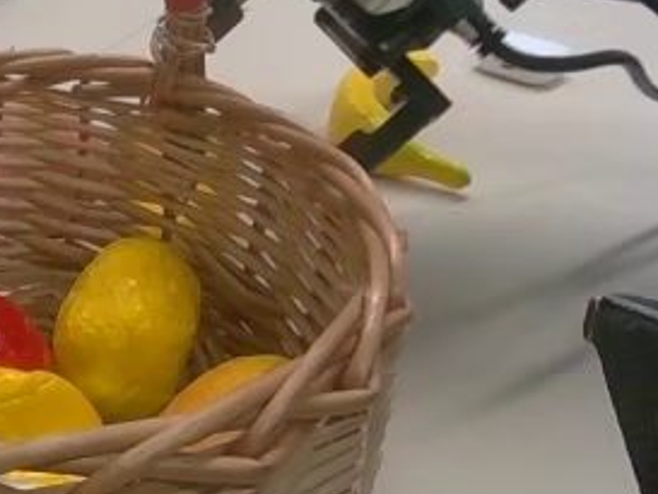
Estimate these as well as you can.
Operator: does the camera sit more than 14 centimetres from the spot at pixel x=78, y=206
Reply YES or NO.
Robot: YES
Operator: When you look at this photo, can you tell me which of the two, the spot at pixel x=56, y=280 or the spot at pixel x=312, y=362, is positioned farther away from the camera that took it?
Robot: the spot at pixel x=56, y=280
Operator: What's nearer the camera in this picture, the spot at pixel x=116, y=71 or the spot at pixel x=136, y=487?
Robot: the spot at pixel x=136, y=487
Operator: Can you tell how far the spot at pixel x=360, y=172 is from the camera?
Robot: 25.5 centimetres
